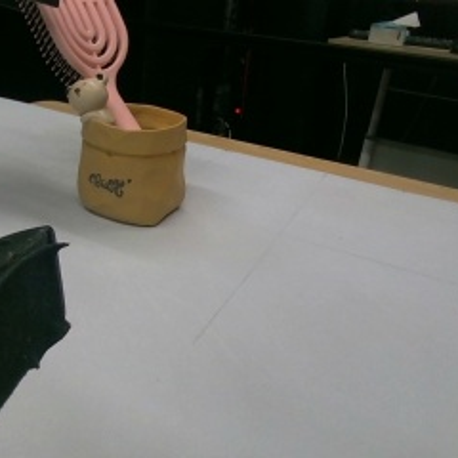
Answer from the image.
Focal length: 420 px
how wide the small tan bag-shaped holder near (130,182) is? It's about 7.6 cm across.
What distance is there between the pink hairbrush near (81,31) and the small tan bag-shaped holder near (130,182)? Close to 11.9 cm.
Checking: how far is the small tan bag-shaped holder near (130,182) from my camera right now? That's 29.8 cm.
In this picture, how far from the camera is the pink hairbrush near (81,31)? Looks like 30.4 cm.
